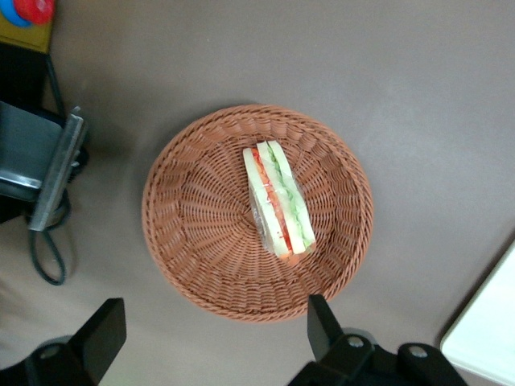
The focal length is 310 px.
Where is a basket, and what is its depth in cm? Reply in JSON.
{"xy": [201, 240], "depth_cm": 45.7}
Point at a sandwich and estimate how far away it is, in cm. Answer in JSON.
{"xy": [277, 199], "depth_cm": 35.1}
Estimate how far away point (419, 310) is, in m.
0.491
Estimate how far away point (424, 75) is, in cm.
39.6
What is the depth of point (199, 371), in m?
0.535
